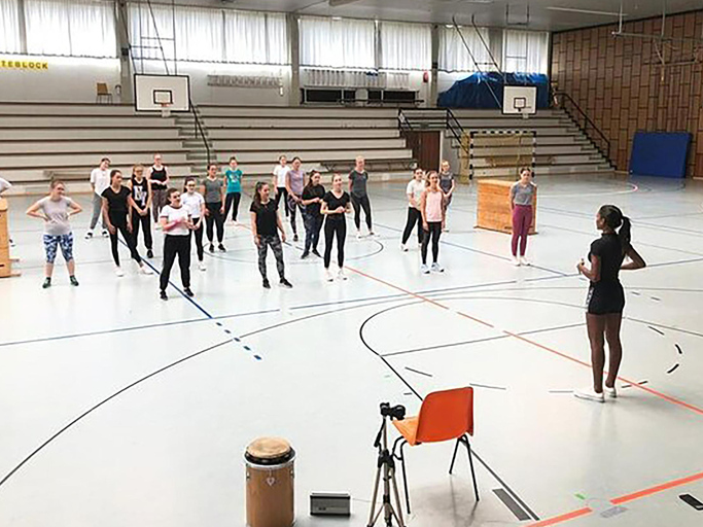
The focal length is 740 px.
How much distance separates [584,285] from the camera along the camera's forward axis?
10779 millimetres

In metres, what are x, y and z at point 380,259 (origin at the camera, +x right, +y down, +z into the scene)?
(0.50, -0.06, 12.76)

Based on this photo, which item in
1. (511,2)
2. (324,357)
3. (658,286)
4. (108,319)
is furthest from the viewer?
(511,2)

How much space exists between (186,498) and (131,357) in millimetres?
3057

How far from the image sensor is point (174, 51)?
92.4 feet

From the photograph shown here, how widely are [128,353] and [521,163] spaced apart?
25465mm

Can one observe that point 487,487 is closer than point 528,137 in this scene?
Yes

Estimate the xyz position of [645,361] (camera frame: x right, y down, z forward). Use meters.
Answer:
(2.94, 0.98, 7.38)

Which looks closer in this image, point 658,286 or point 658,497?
point 658,497

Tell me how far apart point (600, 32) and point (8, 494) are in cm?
3334

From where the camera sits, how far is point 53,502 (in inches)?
180

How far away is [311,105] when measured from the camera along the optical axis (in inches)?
1216

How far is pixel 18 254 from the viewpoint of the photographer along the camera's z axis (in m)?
13.0

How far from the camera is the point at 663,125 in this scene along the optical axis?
3009 centimetres

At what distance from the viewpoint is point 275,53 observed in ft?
99.7

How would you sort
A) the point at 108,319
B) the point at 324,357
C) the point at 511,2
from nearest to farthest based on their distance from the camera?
the point at 324,357 → the point at 108,319 → the point at 511,2

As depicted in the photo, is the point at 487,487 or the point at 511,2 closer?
the point at 487,487

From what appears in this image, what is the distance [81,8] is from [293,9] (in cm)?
805

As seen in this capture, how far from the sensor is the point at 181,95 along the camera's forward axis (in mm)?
24832

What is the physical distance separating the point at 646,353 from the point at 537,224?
30.6 feet

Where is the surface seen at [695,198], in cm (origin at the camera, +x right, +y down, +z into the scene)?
(1023, -195, 2200)

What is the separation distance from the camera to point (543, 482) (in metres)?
4.88

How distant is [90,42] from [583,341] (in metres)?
24.5
